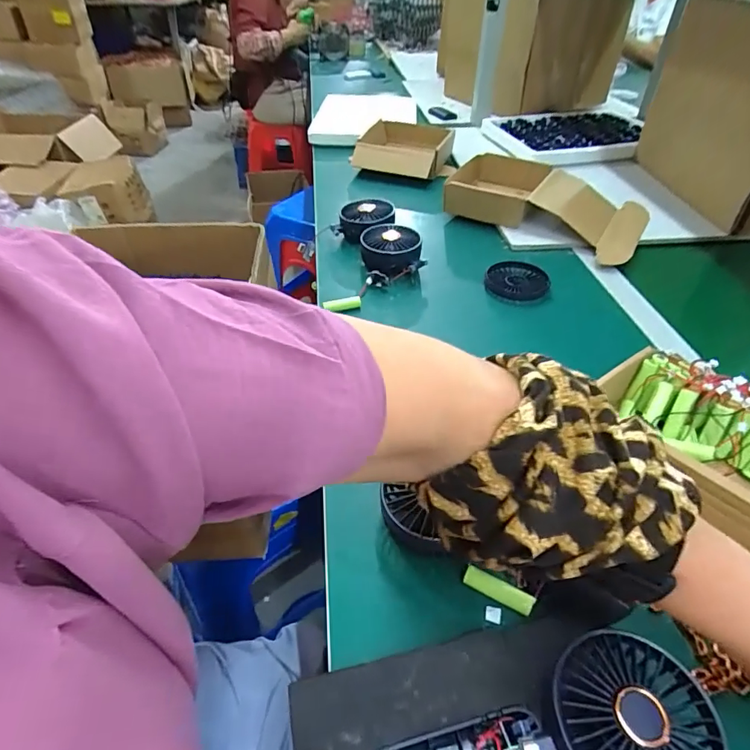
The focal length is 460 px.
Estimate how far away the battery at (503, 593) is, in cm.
34.0
